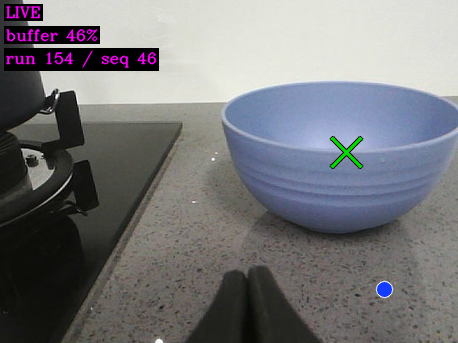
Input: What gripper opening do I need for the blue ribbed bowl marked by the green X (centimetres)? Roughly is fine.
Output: 12
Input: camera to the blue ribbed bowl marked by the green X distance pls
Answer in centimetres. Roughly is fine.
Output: 21
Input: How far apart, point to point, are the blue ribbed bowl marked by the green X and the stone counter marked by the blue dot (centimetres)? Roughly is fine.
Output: 8
